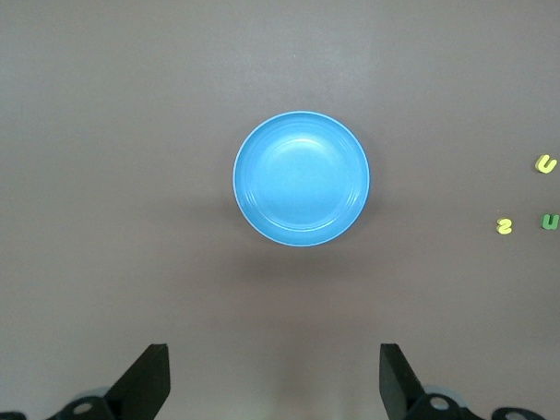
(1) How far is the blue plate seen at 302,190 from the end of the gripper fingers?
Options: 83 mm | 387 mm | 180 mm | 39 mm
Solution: 387 mm
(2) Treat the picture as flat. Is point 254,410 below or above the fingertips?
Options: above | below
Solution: below
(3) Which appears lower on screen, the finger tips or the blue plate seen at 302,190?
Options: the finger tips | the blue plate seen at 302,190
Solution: the finger tips
